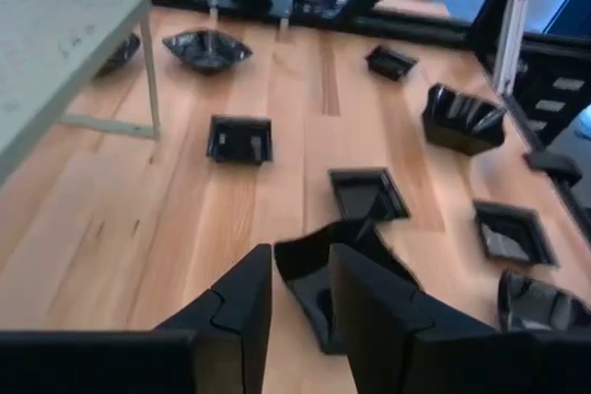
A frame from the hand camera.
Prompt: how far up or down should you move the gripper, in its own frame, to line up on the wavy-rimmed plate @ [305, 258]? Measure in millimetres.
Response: down: 75 millimetres

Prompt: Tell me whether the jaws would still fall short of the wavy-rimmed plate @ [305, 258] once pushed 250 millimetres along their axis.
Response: no

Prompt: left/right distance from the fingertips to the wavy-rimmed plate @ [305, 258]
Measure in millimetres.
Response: right: 16 millimetres

